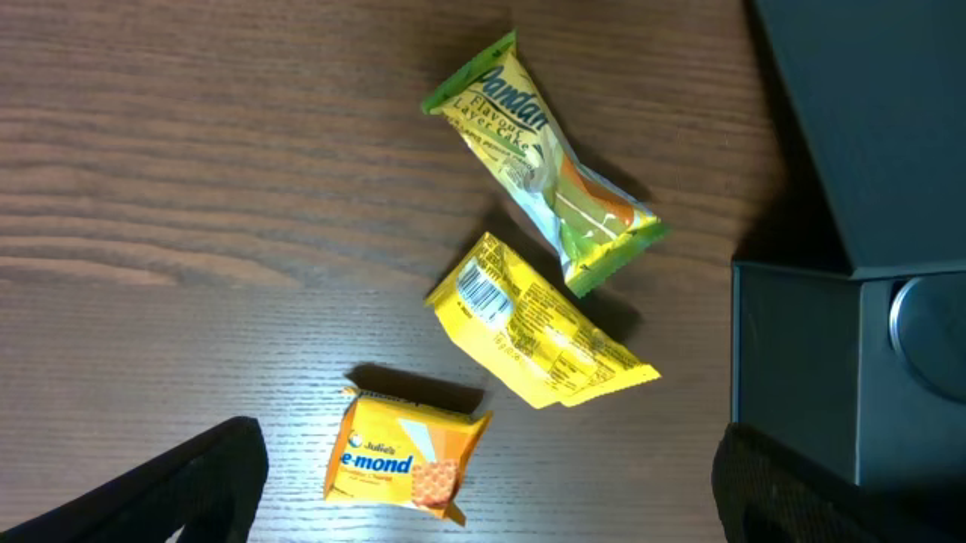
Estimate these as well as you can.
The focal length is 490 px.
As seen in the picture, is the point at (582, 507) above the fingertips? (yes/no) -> No.
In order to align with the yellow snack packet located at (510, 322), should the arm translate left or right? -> Right.
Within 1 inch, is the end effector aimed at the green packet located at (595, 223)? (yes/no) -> No.
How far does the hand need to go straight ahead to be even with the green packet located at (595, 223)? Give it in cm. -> Approximately 13.8 centimeters.
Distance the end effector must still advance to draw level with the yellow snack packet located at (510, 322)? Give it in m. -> Approximately 0.122 meters.
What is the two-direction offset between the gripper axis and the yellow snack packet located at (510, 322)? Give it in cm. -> Right by 1.2 centimeters and down by 4.8 centimeters.
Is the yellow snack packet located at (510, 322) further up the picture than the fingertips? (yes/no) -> Yes.
